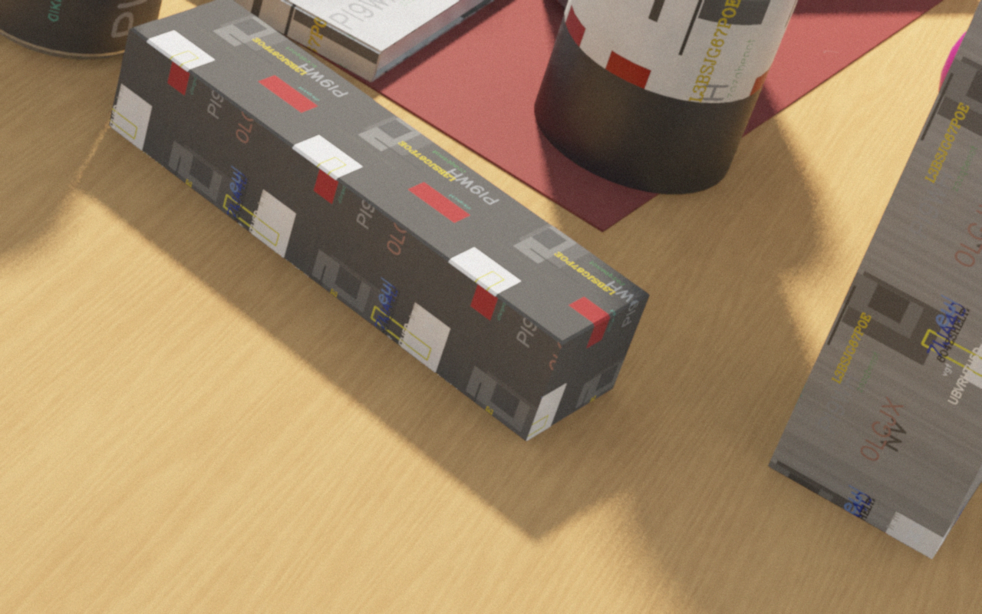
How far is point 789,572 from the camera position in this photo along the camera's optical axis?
27.27 inches

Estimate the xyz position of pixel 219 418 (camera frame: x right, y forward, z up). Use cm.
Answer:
(-7.8, 67.7, -3.2)

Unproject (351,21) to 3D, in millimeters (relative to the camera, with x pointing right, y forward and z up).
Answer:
(-50, 848, 103)

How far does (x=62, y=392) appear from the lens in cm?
66.8

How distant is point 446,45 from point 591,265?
18.7 cm

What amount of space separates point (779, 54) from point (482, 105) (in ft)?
0.51

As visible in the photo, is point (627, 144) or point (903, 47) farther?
point (903, 47)

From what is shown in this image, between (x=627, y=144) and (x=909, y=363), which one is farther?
(x=627, y=144)

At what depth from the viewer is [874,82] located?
953 mm

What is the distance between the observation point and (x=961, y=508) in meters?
0.72

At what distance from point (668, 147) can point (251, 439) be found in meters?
0.22

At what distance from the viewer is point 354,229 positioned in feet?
2.37

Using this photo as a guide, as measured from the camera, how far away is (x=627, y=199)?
82.9 cm

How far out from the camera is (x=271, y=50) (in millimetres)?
768

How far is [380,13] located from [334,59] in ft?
0.09

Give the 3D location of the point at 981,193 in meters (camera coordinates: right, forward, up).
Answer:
(0.137, 0.656, 0.032)

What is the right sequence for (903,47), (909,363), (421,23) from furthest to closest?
(903,47) > (421,23) > (909,363)

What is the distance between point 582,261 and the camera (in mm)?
721

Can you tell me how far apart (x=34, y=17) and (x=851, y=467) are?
311mm

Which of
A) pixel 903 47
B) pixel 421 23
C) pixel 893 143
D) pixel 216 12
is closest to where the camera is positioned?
pixel 216 12

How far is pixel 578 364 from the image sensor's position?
70.4cm

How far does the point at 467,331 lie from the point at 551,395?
32 millimetres

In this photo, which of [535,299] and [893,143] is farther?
[893,143]
